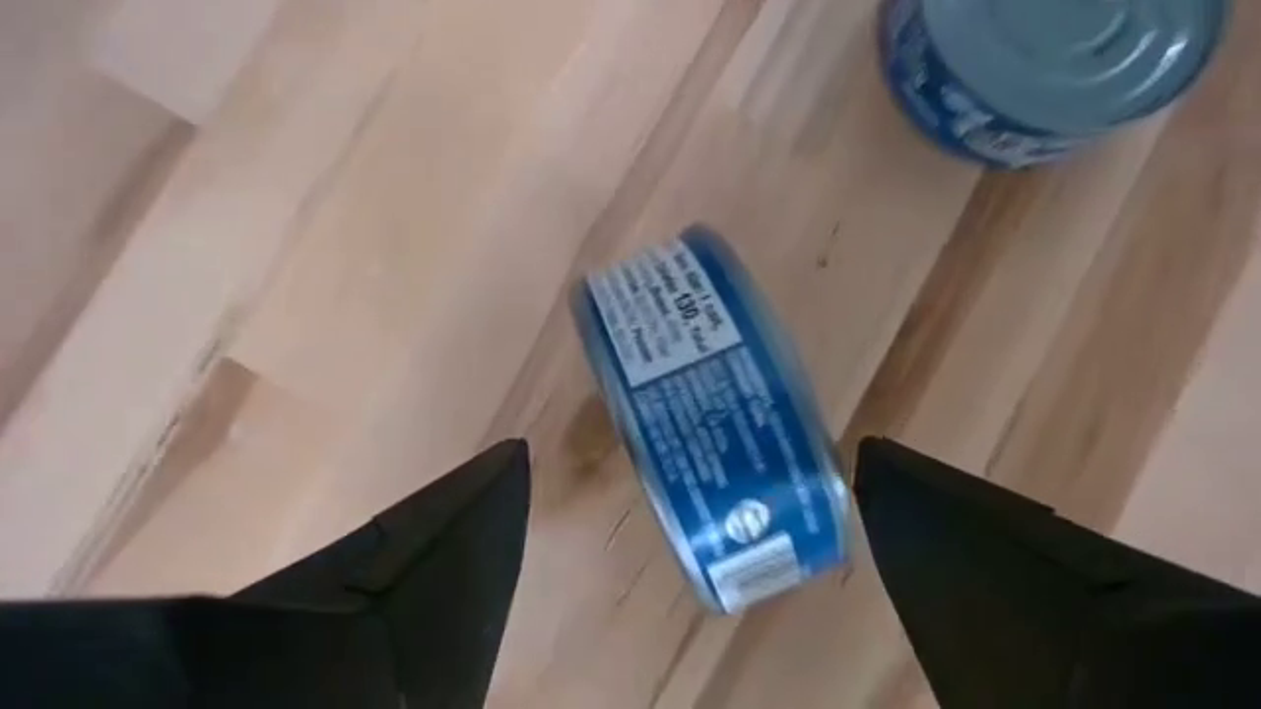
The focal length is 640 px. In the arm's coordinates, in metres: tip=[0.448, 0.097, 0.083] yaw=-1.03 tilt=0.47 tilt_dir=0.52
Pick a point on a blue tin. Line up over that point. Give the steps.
Blue tin: pixel (714, 420)
Where the gripper would land: (701, 462)
Error right in the image ≈ 0.002 m
Error up in the image ≈ 0.008 m
Image right, in the arm's axes = (cos(yaw), sin(yaw)) = (cos(-1.03), sin(-1.03)) = (0.515, -0.857)
Image up, in the arm's axes = (-sin(yaw), cos(yaw)) = (0.857, 0.515)
Move = error right × image right + error up × image up = 0.002 × (0.515, -0.857) + 0.008 × (0.857, 0.515) = (0.008, 0.002) m
Goal = tip + move = (0.448, 0.097) + (0.008, 0.002) = (0.456, 0.099) m
Distance to move = √(0.008² + 0.002²) = 0.008 m
Lined up to begin with (within 0.02 m)? 0.008 < 0.02, so yes
